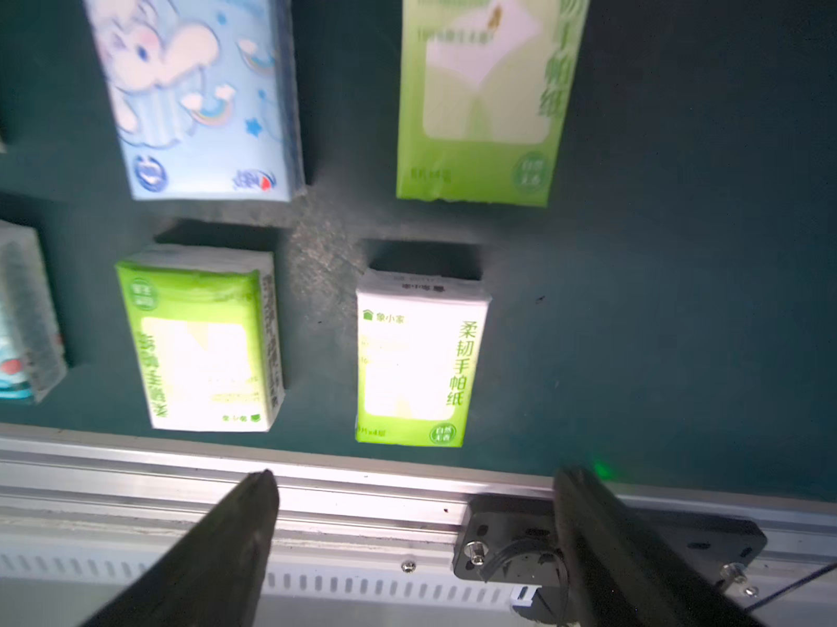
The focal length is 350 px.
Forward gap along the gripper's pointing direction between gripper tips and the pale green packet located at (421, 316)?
Roughly 59 mm ahead of the tips.

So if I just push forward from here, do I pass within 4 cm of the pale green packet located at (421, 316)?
Yes.

